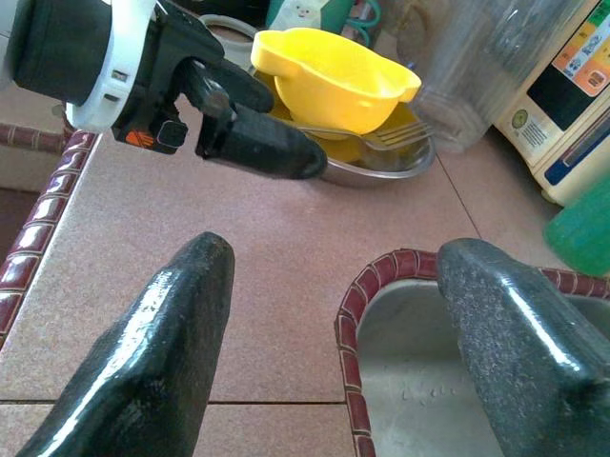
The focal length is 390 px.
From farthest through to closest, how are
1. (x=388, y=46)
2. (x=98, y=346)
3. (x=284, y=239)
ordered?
(x=388, y=46), (x=284, y=239), (x=98, y=346)

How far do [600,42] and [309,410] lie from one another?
1.236 feet

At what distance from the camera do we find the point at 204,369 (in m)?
0.07

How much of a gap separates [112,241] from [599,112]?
378 mm

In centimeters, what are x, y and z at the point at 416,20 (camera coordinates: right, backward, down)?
(11.0, -37.1, -19.8)

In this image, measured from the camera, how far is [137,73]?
0.14 meters

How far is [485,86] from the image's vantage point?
0.34 meters

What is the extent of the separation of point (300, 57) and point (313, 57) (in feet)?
0.05

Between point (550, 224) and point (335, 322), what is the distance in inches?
9.86

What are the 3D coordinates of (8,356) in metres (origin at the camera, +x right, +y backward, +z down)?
(-0.115, -0.149, 0.052)

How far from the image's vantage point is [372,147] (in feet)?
1.03

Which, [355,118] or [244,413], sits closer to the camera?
[244,413]

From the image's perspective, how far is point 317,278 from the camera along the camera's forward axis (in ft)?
0.74

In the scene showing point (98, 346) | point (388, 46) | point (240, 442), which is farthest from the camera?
point (388, 46)

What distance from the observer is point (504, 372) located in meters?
0.07

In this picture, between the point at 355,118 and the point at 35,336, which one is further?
the point at 355,118

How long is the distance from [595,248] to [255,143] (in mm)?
301

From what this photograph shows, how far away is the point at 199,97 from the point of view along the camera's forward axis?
5.77 inches

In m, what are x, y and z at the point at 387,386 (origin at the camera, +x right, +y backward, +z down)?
(0.078, -0.358, 0.153)

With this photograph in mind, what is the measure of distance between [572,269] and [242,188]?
287 mm

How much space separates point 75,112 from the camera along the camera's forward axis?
152 millimetres

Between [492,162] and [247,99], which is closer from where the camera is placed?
[247,99]

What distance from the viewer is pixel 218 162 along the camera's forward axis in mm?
160
